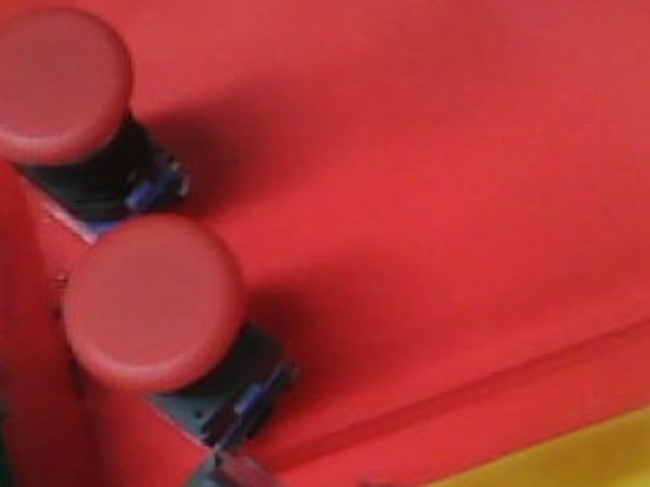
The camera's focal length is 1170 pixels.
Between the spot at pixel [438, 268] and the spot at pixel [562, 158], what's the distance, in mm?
44 mm
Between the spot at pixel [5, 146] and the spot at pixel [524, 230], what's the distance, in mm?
135 mm
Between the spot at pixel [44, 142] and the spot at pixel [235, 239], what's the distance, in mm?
76 mm
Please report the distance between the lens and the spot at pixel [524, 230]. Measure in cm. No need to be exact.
31 cm
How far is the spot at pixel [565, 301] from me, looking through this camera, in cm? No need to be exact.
30 cm
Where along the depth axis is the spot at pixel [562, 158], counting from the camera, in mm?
317 mm
